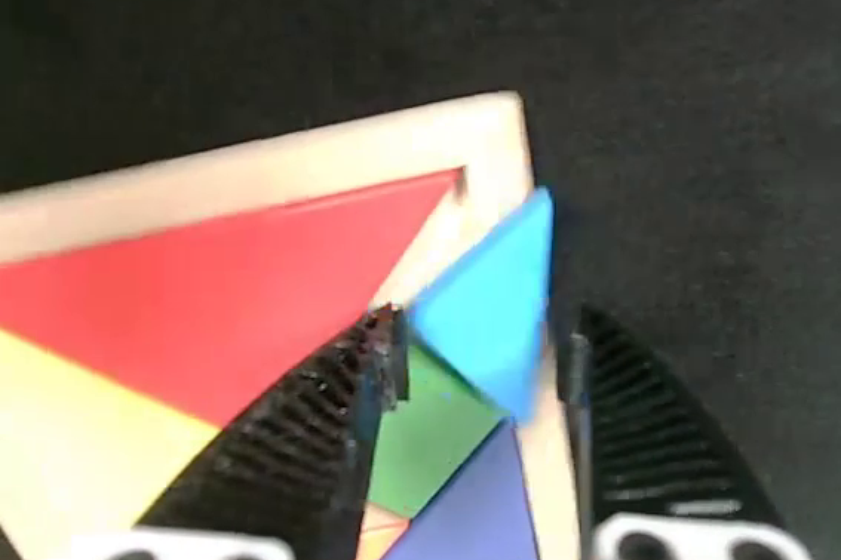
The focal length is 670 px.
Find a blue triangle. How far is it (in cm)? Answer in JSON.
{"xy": [490, 286], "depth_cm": 13.5}
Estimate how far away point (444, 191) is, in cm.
13.0
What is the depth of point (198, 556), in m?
0.075
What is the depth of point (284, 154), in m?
0.124
